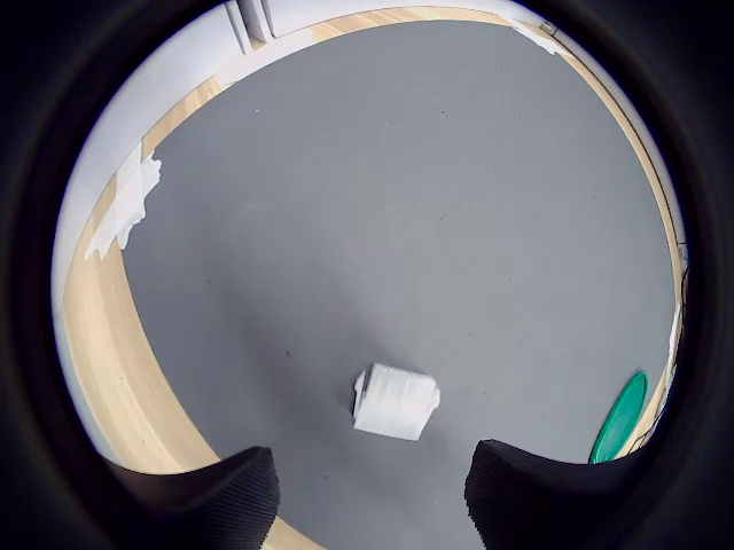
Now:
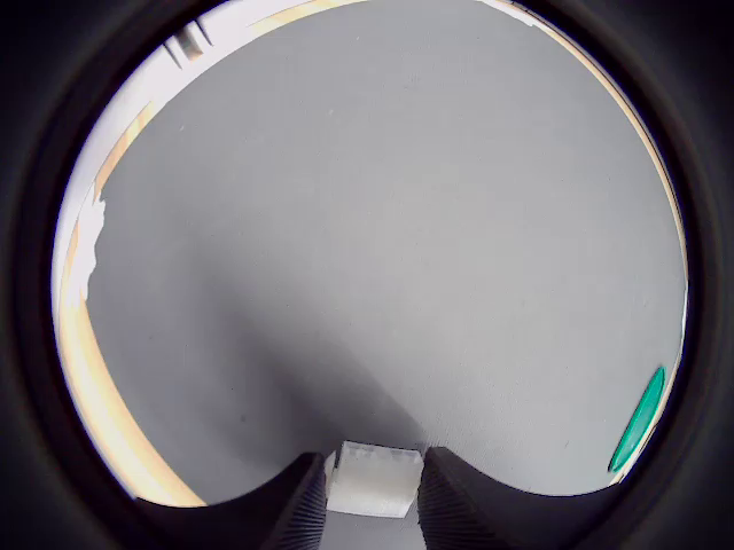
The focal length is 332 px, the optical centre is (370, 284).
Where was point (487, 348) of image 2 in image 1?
[482, 309]
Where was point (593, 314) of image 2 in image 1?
[567, 301]
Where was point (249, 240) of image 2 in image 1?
[318, 210]
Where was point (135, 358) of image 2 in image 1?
[184, 300]
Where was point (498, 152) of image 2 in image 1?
[502, 173]
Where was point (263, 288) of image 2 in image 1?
[326, 246]
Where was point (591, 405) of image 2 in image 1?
[566, 378]
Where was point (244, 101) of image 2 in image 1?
[314, 103]
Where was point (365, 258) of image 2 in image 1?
[403, 234]
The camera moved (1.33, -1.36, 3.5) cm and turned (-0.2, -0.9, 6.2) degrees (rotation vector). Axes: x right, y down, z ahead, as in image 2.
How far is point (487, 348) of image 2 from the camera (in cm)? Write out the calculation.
Same point in image 1: (482, 309)
Lens distortion: too large to triangulate
Estimated depth ≈ 8.5 cm
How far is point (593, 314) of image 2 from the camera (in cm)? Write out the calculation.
Same point in image 1: (567, 301)
Lens distortion: too large to triangulate
Estimated depth ≈ 8.6 cm
